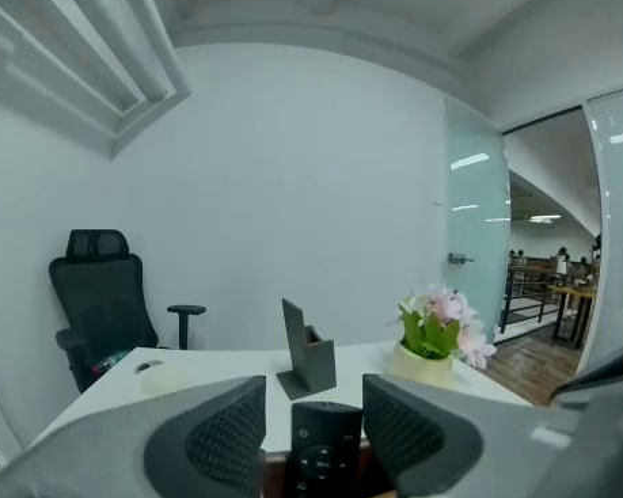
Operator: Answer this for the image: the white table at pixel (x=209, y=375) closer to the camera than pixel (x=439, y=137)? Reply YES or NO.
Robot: YES.
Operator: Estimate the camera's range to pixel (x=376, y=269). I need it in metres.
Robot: 1.283 m.
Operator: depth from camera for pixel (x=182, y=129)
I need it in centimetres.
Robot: 108.8 cm.
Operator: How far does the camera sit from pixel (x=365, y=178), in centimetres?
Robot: 128.4 cm.
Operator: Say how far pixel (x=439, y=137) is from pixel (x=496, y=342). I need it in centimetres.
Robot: 230.9 cm.
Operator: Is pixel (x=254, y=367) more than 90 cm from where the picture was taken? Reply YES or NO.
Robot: NO.
